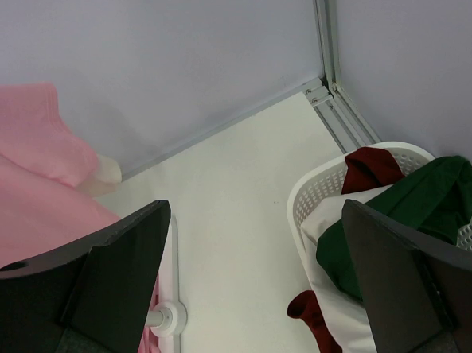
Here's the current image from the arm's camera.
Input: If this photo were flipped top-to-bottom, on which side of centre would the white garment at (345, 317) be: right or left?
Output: right
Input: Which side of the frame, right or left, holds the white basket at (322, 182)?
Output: right
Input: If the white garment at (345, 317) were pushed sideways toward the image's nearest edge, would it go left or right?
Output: right
